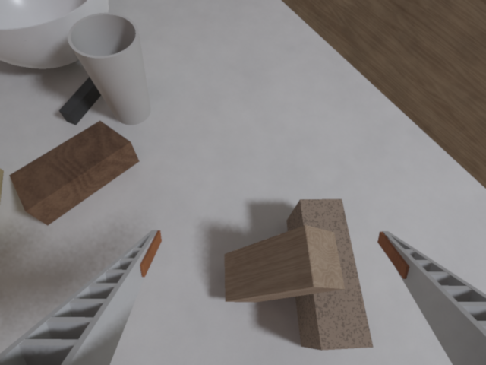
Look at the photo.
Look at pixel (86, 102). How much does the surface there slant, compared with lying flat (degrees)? 90
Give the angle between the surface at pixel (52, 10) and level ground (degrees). 40
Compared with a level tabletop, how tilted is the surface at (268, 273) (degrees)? 56
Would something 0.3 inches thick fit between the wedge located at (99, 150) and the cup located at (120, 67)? Yes.
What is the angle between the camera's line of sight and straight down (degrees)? 27
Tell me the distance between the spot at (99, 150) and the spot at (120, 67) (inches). 3.7
